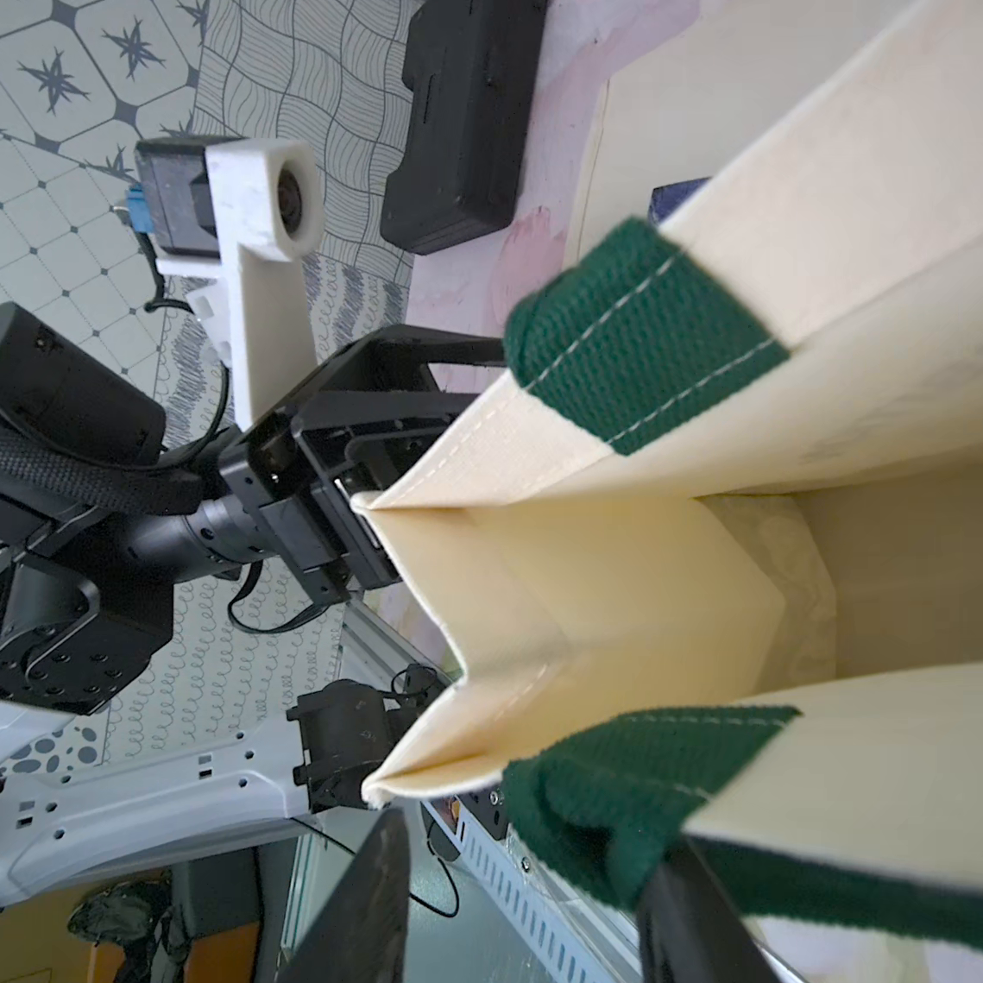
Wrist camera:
Estimate the camera's range to the canvas bag at pixel (949, 224).
Answer:
Estimated at 2.4 inches.
Homework: given the wrist camera view, must the robot's hand move up or down to point directly at the canvas bag at pixel (949, 224)?
Answer:
Direction: up.
How far to the side of the end effector does the canvas bag at pixel (949, 224) lie?
Answer:
Best guess: 1.8 inches right.
